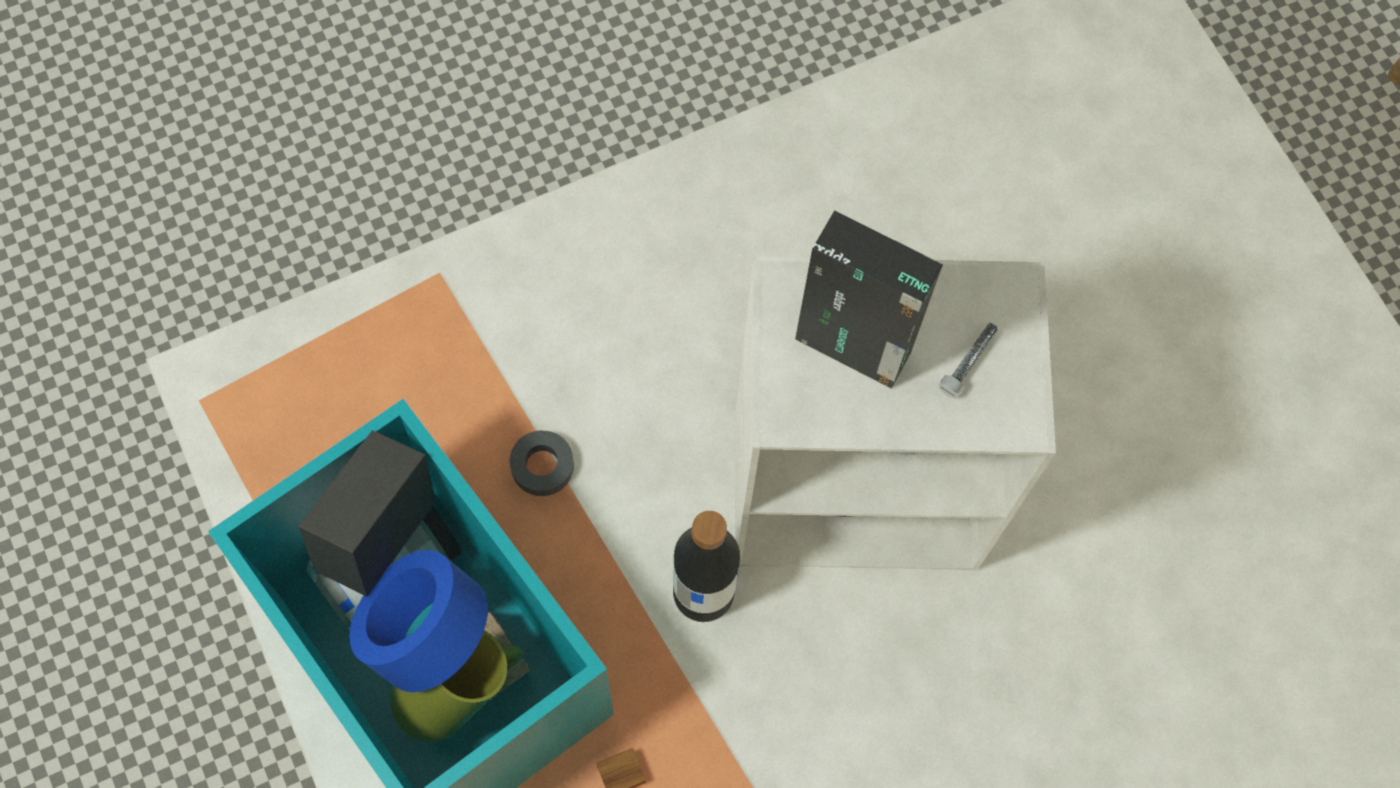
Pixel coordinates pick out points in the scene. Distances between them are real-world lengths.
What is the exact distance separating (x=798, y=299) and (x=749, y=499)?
0.193m

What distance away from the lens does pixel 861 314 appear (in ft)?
4.263

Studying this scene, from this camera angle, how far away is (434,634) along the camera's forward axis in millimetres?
1444

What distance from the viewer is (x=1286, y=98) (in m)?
2.621

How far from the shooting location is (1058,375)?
5.896 ft

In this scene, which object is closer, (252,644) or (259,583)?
(259,583)

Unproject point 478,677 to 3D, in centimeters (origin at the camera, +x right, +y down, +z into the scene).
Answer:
(-19.8, 25.3, 156.9)

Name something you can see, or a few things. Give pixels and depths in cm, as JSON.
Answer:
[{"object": "bolt", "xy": [967, 363], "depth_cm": 139.0}]

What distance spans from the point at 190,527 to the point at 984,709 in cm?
118.2

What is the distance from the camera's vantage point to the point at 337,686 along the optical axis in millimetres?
1543

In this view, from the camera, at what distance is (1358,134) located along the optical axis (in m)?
2.603

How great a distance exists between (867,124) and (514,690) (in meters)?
0.710

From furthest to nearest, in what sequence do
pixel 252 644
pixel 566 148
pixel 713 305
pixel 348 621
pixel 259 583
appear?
pixel 566 148
pixel 252 644
pixel 713 305
pixel 348 621
pixel 259 583

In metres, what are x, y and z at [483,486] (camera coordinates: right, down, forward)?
(-0.215, 0.092, 1.741)

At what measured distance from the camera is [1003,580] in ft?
5.648

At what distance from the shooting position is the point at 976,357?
1.392 meters

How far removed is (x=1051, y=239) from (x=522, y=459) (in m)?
0.602
